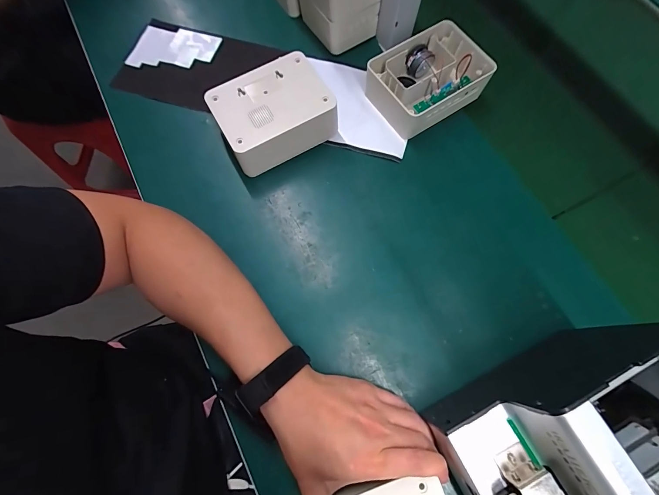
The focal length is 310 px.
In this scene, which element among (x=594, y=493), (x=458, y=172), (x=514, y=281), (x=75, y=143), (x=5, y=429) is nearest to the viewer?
(x=594, y=493)

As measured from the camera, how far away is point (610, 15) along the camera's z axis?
1.727ft

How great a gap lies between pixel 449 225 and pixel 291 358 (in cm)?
24.7

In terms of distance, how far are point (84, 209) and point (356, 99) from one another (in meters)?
0.351

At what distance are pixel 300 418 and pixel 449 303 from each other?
207 millimetres

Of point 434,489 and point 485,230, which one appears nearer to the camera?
point 434,489

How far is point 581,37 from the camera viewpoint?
1.910ft

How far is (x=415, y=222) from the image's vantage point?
38.9 centimetres

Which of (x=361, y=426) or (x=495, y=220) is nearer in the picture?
(x=361, y=426)

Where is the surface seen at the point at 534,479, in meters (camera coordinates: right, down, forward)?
(0.144, 0.163, 0.220)

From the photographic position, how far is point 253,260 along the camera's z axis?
0.378 meters

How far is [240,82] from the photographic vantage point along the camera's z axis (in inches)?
15.12

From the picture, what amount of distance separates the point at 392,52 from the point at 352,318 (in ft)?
1.134

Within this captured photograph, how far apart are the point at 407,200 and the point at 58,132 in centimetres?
94.1

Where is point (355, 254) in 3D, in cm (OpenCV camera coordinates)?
(3.1, 0.8, 37.9)

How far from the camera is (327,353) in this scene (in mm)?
346

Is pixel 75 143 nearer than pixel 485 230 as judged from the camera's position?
No

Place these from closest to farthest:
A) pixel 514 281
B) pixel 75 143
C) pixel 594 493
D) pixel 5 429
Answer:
1. pixel 594 493
2. pixel 5 429
3. pixel 514 281
4. pixel 75 143

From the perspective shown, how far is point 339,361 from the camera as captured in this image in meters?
0.344

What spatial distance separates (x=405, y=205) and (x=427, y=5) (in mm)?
281

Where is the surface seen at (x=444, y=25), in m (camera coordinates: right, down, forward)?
(0.156, -0.302, 0.424)

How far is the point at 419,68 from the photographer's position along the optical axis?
43.3 cm

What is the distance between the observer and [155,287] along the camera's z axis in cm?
28.9
